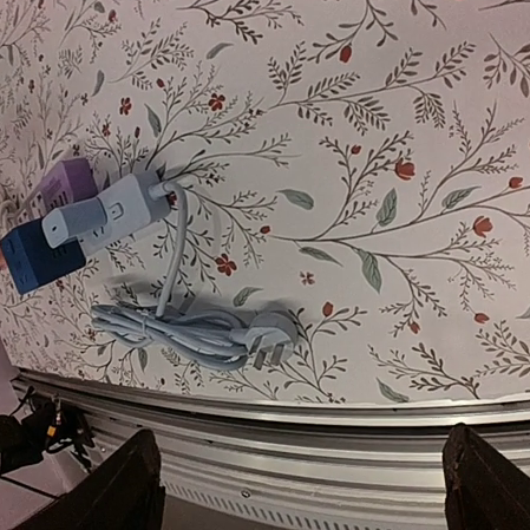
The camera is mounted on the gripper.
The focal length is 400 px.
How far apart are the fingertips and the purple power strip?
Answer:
34.8 cm.
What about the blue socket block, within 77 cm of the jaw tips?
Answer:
Yes.
